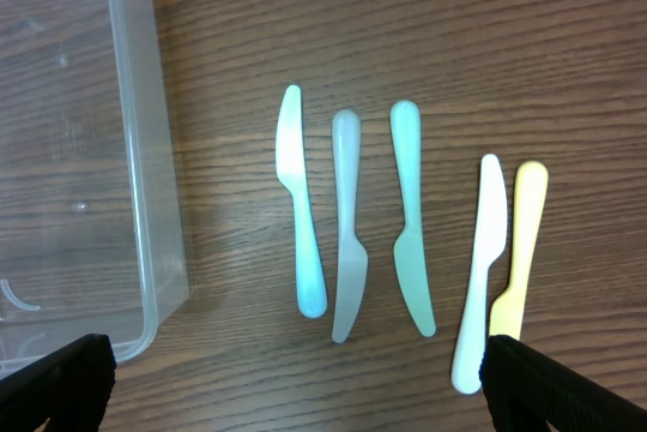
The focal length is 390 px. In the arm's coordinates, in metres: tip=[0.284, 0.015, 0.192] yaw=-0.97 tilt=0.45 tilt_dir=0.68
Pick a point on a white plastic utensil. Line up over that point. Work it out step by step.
White plastic utensil: pixel (493, 199)
Going straight down, the gripper lands at: (302, 265)
Error right in the picture ≈ 0.141 m
Error up in the picture ≈ 0.050 m
Picture right, in the arm's axes = (cos(yaw), sin(yaw)) = (cos(-0.97), sin(-0.97)) = (0.565, -0.825)
Picture up, in the arm's axes = (-sin(yaw), cos(yaw)) = (0.825, 0.565)
Move = error right * picture right + error up * picture up = 0.141 * (0.565, -0.825) + 0.050 * (0.825, 0.565) = (0.121, -0.088) m
New position = tip + move = (0.284, 0.015) + (0.121, -0.088) = (0.405, -0.073) m
Distance to move = sqrt(0.121^2 + (-0.088)^2) = 0.150 m
Lined up before moving (within 0.02 m)? 0.150 >= 0.02, so no
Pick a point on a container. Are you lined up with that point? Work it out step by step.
Container: pixel (48, 257)
Going straight down, the gripper lands at: (302, 265)
Error right in the picture ≈ -0.205 m
Error up in the picture ≈ 0.003 m
Picture right, in the arm's axes = (cos(yaw), sin(yaw)) = (cos(-0.97), sin(-0.97)) = (0.565, -0.825)
Picture up, in the arm's axes = (-sin(yaw), cos(yaw)) = (0.825, 0.565)
Move = error right * picture right + error up * picture up = -0.205 * (0.565, -0.825) + 0.003 * (0.825, 0.565) = (-0.113, 0.171) m
New position = tip + move = (0.284, 0.015) + (-0.113, 0.171) = (0.171, 0.186) m
Distance to move = sqrt((-0.113)^2 + 0.171^2) = 0.205 m
Lined up (within 0.02 m)? 0.205 >= 0.02, so no
